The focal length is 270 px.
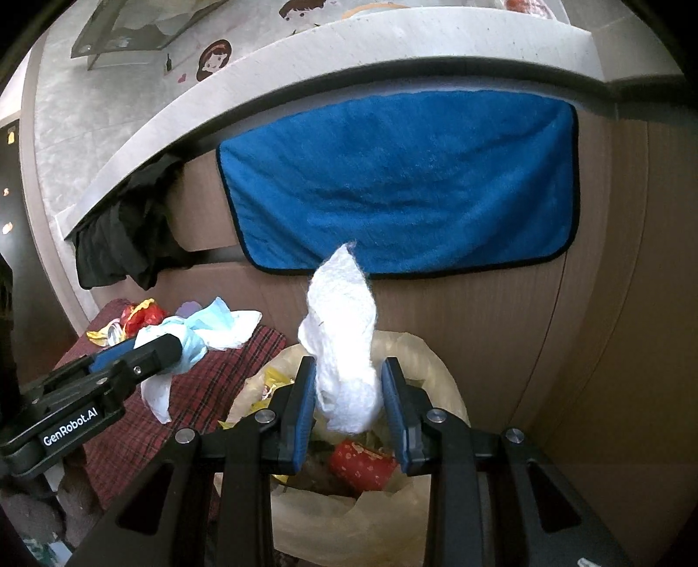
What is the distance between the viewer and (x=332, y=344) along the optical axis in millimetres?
108

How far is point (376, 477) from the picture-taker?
0.240m

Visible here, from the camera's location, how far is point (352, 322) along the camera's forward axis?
11.3cm

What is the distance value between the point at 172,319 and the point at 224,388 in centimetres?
16.3

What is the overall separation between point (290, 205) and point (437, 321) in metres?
0.199

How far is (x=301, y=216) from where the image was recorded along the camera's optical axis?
0.250 metres

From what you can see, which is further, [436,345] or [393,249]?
[436,345]

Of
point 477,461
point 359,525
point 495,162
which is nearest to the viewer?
point 477,461

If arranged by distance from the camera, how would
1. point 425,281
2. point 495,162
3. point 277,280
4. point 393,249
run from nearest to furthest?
point 495,162 < point 393,249 < point 425,281 < point 277,280

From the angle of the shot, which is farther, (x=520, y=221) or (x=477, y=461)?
(x=520, y=221)

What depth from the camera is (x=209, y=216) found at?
0.998ft

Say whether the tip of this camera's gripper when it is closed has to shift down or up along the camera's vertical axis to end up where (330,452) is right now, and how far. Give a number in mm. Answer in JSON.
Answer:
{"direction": "down", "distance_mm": 148}

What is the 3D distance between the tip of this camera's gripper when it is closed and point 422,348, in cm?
16.2

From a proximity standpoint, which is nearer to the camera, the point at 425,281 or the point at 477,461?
the point at 477,461

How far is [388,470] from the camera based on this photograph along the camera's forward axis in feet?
0.802

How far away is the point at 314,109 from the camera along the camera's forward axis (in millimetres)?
196

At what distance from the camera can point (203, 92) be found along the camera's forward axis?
0.189 metres

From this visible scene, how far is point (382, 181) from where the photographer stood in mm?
211

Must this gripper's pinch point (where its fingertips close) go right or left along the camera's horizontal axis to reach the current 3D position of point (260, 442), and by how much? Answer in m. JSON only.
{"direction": "left", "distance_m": 0.026}

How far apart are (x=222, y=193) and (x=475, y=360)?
14.50 inches

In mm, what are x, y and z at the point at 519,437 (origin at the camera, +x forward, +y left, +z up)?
(62, -53, -44)

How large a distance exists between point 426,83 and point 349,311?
0.203 metres

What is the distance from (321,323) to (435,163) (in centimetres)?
16.4

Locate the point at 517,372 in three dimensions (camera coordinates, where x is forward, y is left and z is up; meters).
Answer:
(0.288, -0.221, -0.100)

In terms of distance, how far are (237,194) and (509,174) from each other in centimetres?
26.5

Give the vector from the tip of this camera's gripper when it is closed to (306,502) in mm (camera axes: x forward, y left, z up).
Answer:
(18, 30, -110)

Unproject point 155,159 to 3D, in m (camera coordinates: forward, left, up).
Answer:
(0.258, 0.258, 0.184)
